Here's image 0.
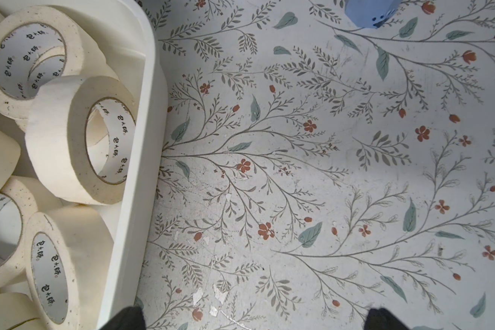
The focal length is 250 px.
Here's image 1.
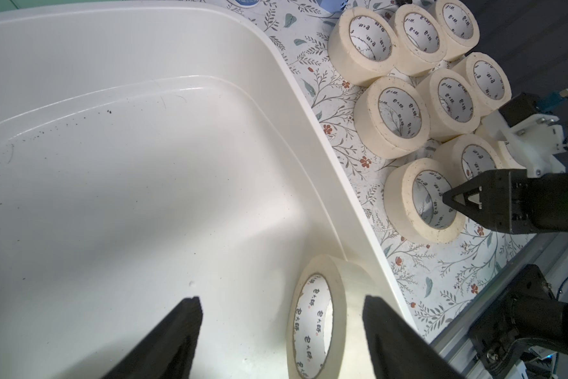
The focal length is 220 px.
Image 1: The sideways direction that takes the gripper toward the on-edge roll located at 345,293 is right.
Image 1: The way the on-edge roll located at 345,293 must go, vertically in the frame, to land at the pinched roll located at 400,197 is up.
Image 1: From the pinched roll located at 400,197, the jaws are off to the left as seen in the photo.
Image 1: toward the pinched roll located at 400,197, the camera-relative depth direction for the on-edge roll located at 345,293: farther
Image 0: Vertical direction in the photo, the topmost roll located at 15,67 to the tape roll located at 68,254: down.
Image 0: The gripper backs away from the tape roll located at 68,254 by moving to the right.
